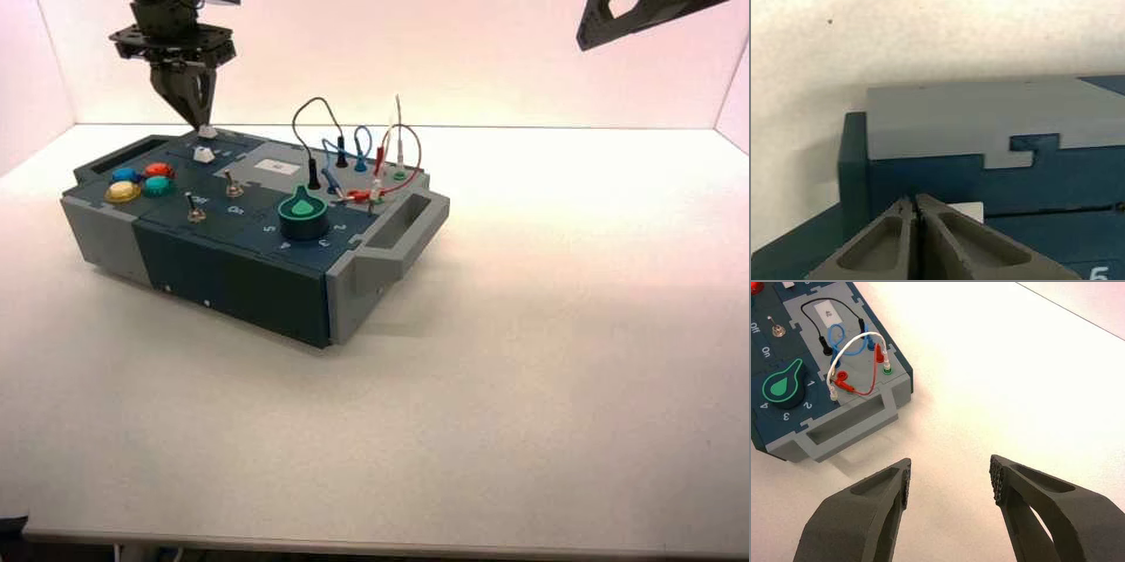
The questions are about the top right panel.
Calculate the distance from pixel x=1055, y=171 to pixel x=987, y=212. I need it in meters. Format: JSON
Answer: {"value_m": 0.026}
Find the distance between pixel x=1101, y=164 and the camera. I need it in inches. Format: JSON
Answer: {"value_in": 6.4}
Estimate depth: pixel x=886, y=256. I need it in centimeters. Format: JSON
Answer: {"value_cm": 9.5}
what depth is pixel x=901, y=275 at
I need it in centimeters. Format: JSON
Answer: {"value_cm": 8.6}
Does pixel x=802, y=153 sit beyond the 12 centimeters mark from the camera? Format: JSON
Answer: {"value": true}
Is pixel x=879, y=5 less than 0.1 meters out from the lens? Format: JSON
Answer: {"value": false}
